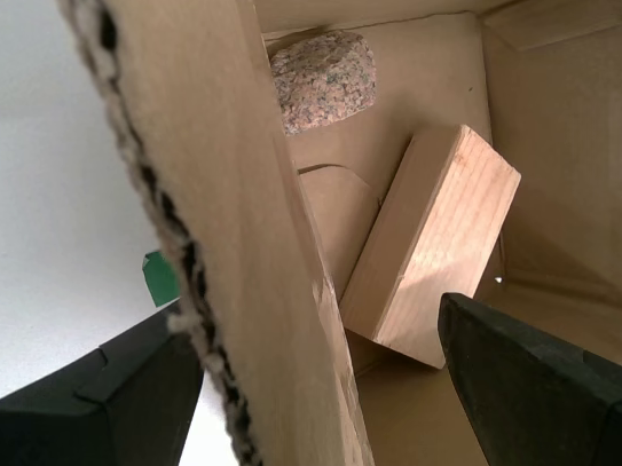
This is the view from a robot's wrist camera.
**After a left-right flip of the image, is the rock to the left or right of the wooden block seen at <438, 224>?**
Right.

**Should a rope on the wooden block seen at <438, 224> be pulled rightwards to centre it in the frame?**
No.

